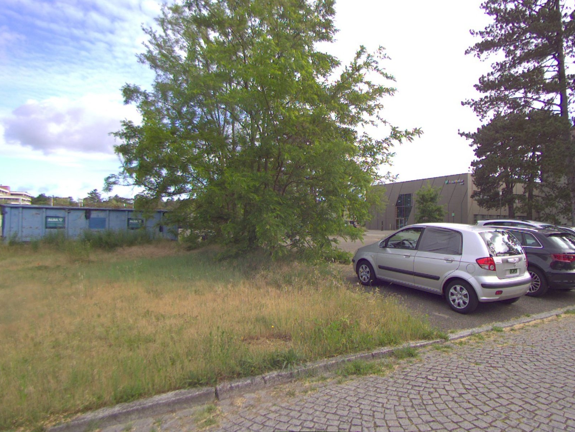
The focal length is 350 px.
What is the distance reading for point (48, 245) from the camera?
45.0 feet

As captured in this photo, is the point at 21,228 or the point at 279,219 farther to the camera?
the point at 21,228

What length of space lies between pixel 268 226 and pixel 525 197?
151 ft

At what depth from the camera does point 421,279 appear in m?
6.67

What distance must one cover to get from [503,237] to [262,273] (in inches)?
208

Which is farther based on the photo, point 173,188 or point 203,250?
point 173,188

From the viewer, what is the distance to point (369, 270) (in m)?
8.01

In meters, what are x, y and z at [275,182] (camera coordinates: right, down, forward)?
(-0.37, -1.07, 11.95)

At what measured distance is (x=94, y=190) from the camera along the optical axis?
1719cm

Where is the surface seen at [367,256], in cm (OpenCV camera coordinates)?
(181, 87, 785)

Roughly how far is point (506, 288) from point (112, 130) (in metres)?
12.9

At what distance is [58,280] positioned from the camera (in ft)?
25.9

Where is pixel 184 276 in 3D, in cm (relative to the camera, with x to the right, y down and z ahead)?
(-230, 131, 815)

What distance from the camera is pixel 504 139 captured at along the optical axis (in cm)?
2078

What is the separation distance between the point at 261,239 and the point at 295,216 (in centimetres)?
186

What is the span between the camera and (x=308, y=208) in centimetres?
1042

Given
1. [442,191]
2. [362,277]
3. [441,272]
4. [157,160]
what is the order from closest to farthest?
[441,272] → [362,277] → [157,160] → [442,191]

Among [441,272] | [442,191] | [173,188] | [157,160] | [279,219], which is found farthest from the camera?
[442,191]

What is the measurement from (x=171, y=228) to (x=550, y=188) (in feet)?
173

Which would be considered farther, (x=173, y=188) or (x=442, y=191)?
(x=442, y=191)

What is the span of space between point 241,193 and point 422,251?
13.7 feet

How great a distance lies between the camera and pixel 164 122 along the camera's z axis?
9454mm

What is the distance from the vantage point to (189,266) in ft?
29.0
